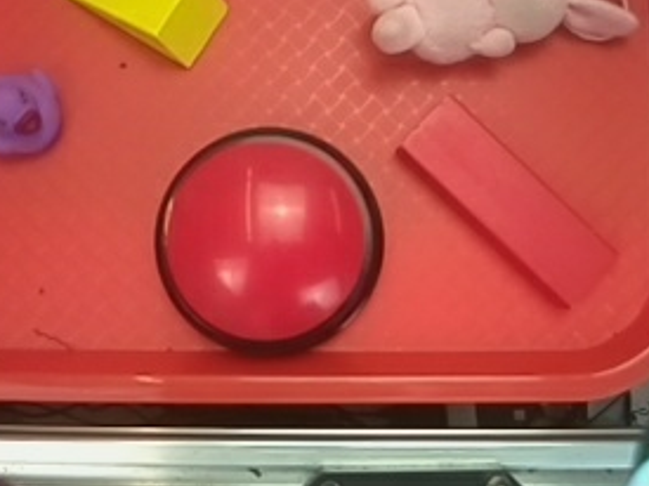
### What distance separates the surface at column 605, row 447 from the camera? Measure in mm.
Estimated at 298 millimetres.

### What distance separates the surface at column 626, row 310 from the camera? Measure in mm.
Estimated at 309 millimetres.

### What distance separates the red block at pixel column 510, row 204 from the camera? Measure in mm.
Estimated at 302 millimetres.

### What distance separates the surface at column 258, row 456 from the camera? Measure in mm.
Estimated at 303 millimetres.

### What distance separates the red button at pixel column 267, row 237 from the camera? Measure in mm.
Estimated at 279 millimetres.

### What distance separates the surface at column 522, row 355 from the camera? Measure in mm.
Estimated at 307 millimetres.

